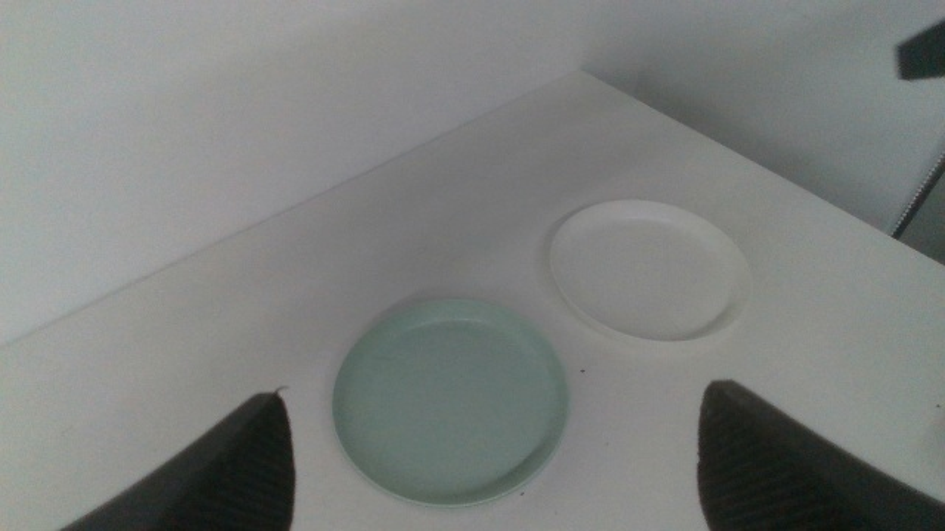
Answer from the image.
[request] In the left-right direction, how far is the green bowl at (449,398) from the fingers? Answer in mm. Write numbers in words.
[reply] Left twenty-three millimetres.
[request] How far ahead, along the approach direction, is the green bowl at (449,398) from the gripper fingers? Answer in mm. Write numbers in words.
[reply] Three hundred sixty-six millimetres.
